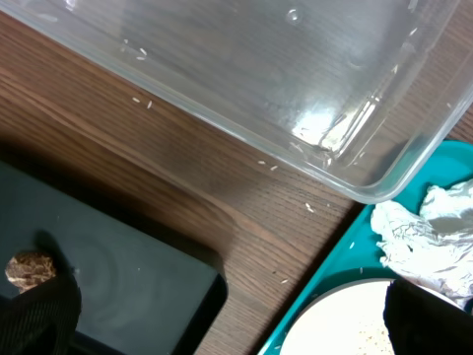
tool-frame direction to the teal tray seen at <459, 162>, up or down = down
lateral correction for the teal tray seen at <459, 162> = right
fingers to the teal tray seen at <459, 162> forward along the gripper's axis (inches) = 6.8
